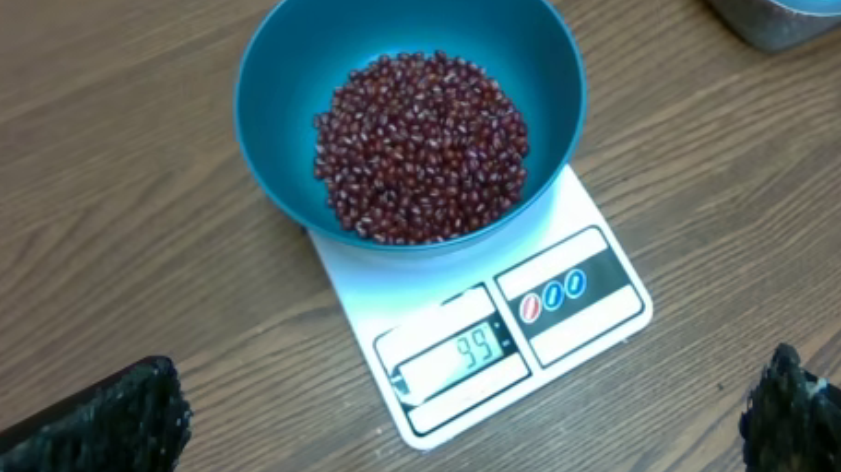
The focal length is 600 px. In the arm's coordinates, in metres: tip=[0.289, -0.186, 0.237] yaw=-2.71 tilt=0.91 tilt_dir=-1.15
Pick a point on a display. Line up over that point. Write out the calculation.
Display: pixel (465, 353)
Where the gripper would land: (467, 446)
Offset right in the image ~ -0.001 m
Offset up in the image ~ 0.045 m
Image right, in the arm's axes = (cos(yaw), sin(yaw)) = (cos(-2.71), sin(-2.71)) = (-0.908, -0.418)
Image up, in the arm's axes = (-sin(yaw), cos(yaw)) = (0.418, -0.908)
Move = offset right * image right + offset up * image up = -0.001 * (-0.908, -0.418) + 0.045 * (0.418, -0.908) = (0.020, -0.040) m
Target = tip + move = (0.289, -0.186) + (0.020, -0.040) = (0.309, -0.226) m
Distance to move = sqrt(0.020**2 + (-0.040)**2) = 0.045 m
Lined up before the move (within 0.02 m)? 0.045 >= 0.02, so no
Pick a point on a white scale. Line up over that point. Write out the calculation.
White scale: pixel (482, 318)
Where the gripper would land: (467, 446)
Offset right in the image ~ 0.007 m
Offset up in the image ~ 0.064 m
Image right, in the arm's axes = (cos(yaw), sin(yaw)) = (cos(-2.71), sin(-2.71)) = (-0.908, -0.418)
Image up, in the arm's axes = (-sin(yaw), cos(yaw)) = (0.418, -0.908)
Move = offset right * image right + offset up * image up = 0.007 * (-0.908, -0.418) + 0.064 * (0.418, -0.908) = (0.020, -0.061) m
Target = tip + move = (0.289, -0.186) + (0.020, -0.061) = (0.309, -0.247) m
Distance to move = sqrt(0.020**2 + (-0.061)**2) = 0.064 m
Lined up before the move (within 0.02 m)? 0.064 >= 0.02, so no
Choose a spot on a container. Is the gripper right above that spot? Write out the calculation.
Container: pixel (777, 11)
Where the gripper would land: (467, 446)
Offset right in the image ~ 0.191 m
Offset up in the image ~ 0.250 m
Image right, in the arm's axes = (cos(yaw), sin(yaw)) = (cos(-2.71), sin(-2.71)) = (-0.908, -0.418)
Image up, in the arm's axes = (-sin(yaw), cos(yaw)) = (0.418, -0.908)
Move = offset right * image right + offset up * image up = 0.191 * (-0.908, -0.418) + 0.250 * (0.418, -0.908) = (-0.069, -0.307) m
Target = tip + move = (0.289, -0.186) + (-0.069, -0.307) = (0.220, -0.493) m
Distance to move = sqrt((-0.069)**2 + (-0.307)**2) = 0.315 m
Lined up (within 0.02 m)? 0.315 >= 0.02, so no
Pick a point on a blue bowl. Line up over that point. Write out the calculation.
Blue bowl: pixel (412, 0)
Where the gripper would land: (467, 446)
Offset right in the image ~ -0.036 m
Offset up in the image ~ 0.232 m
Image right, in the arm's axes = (cos(yaw), sin(yaw)) = (cos(-2.71), sin(-2.71)) = (-0.908, -0.418)
Image up, in the arm's axes = (-sin(yaw), cos(yaw)) = (0.418, -0.908)
Move = offset right * image right + offset up * image up = -0.036 * (-0.908, -0.418) + 0.232 * (0.418, -0.908) = (0.130, -0.196) m
Target = tip + move = (0.289, -0.186) + (0.130, -0.196) = (0.419, -0.382) m
Distance to move = sqrt(0.130**2 + (-0.196)**2) = 0.235 m
Lined up before the move (within 0.02 m)? 0.235 >= 0.02, so no
